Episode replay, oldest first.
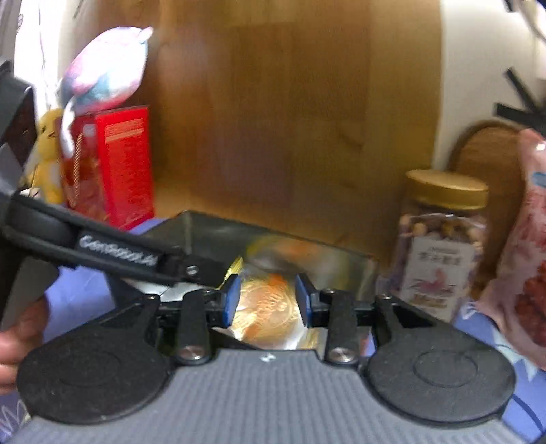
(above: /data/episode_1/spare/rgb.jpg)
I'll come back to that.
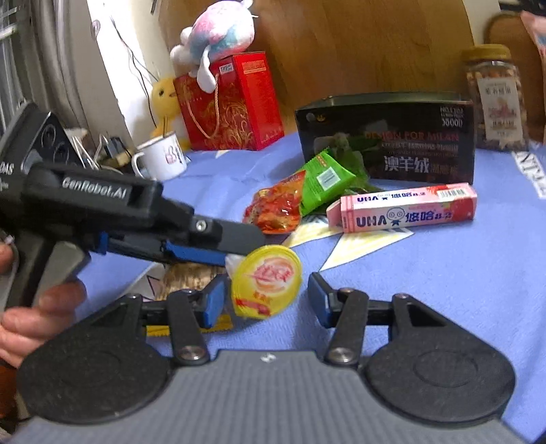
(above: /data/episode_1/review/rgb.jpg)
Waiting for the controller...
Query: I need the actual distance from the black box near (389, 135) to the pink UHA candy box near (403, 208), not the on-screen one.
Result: approx 93 mm
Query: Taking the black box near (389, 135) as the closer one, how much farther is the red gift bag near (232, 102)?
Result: My estimate is 221 mm.
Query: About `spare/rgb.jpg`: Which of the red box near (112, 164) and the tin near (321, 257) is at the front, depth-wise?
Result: Should be the tin.
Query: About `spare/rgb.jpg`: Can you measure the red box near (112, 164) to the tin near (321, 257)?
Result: Estimated: 309 mm.
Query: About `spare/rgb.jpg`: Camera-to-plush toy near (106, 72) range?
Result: The plush toy near (106, 72) sits about 250 mm away.
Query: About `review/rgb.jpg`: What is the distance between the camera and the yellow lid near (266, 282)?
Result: 135 mm from the camera.
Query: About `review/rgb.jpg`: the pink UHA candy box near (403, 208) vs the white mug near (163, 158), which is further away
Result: The white mug is the farther one.
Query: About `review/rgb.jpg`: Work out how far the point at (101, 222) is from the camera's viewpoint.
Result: Around 97 mm.
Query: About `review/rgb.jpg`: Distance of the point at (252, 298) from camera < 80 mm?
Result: Nope
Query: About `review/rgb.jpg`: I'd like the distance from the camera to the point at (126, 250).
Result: It's roughly 160 mm from the lens.
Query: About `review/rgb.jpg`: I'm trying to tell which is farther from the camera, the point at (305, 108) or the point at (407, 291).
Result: The point at (305, 108) is deeper.
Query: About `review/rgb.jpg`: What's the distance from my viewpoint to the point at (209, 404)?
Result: I'd estimate 40 mm.
